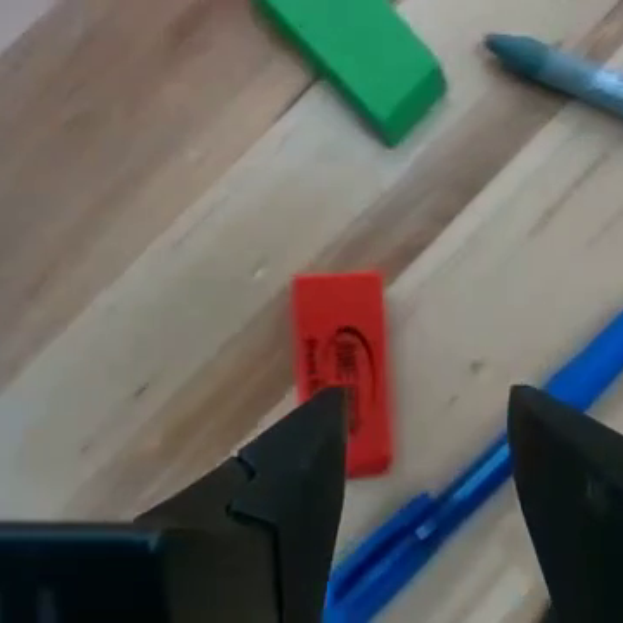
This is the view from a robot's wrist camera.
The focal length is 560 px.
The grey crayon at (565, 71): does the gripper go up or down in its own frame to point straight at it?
Up.
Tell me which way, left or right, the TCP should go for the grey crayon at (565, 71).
Right.
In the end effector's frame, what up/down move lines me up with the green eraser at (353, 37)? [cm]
Up 7.1cm.
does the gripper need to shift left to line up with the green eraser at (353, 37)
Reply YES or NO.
YES.
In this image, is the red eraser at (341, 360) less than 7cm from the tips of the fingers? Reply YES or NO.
YES.
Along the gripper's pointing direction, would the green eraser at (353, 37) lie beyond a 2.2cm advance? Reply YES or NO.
YES.
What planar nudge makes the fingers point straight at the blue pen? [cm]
Left 1.0cm, down 4.6cm.
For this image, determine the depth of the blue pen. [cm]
13.5cm.
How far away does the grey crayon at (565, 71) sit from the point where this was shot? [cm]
13.4cm.
